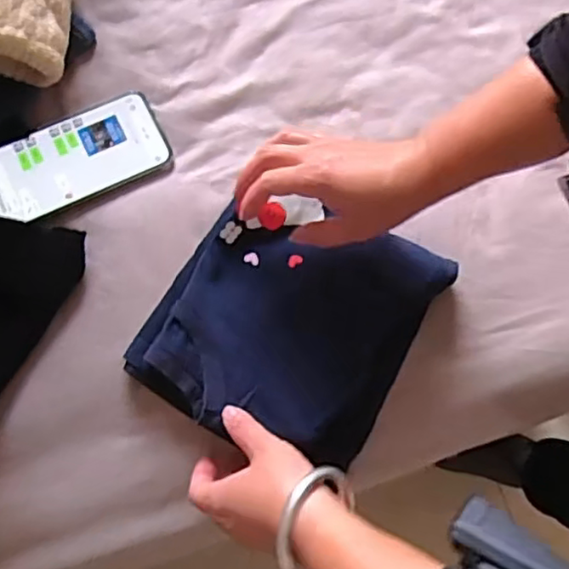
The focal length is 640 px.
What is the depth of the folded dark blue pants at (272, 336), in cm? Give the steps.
Endpoints: (421, 245), (304, 456)
True size ~ 18.8 cm
Apparent size = sqrt((421 - 304)**2 + (456 - 245)**2) = 241 px
Distance = focal length * true size / apparent size = 640 * 18.8 / 241 = 49.9 cm
